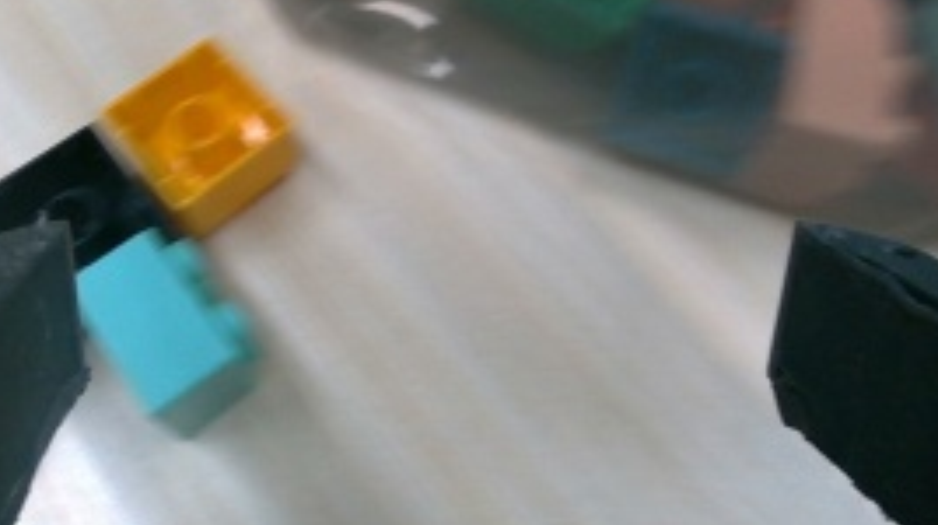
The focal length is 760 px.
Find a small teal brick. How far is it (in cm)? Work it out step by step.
Location: (173, 334)
Endpoints: (116, 254), (225, 405)
Size in the image = √((225 − 116)² + (405 − 254)²) = 186 px
True size ≈ 3.7 cm
Depth = focal length × true size / size in the image = 760 × 3.7 / 186 = 15.1 cm
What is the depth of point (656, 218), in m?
0.19
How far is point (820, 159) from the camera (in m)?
0.16
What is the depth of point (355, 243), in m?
0.18
